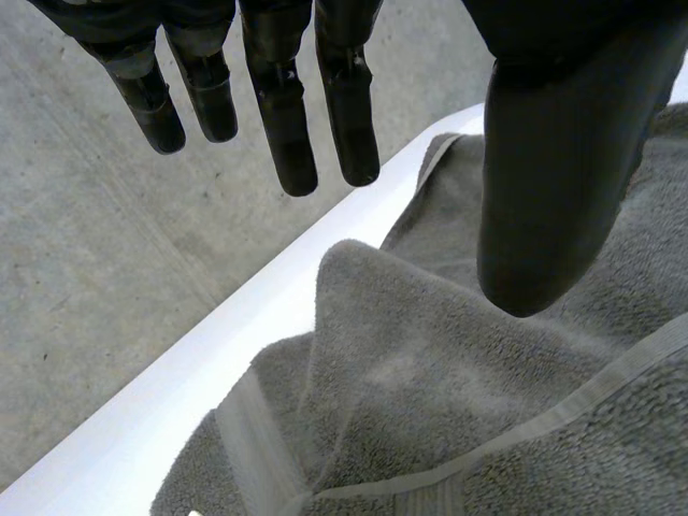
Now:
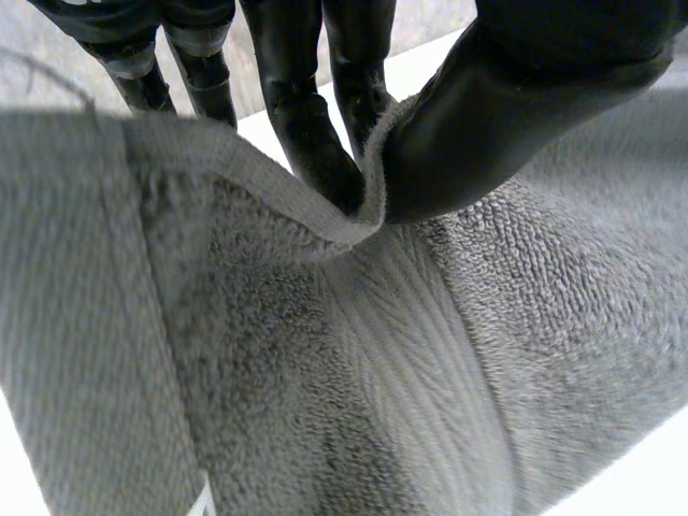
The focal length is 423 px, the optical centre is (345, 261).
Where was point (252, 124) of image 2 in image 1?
[214, 320]
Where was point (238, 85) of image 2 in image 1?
[192, 286]
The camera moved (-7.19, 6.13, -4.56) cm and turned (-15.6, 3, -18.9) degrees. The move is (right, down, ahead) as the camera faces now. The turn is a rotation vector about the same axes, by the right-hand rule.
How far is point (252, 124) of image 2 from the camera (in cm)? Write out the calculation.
In image 1: (214, 320)
Lens distortion: small
With the camera's turn undone = (214, 320) rotated by (15.6, -3, 18.9) degrees = (194, 155)
Disparity in x = 194 − 252 = -58 px
Pixels from centre = 194 − 345 = -151 px
Depth = (focal length × move right − pixels from centre × move ahead) ÷ disparity = (423 × (-7.19) − (-151) × (-4.56)) ÷ (-58) = (-3041.37 − 688.56) ÷ (-58) = -3729.93 ÷ (-58) = 64.3 cm
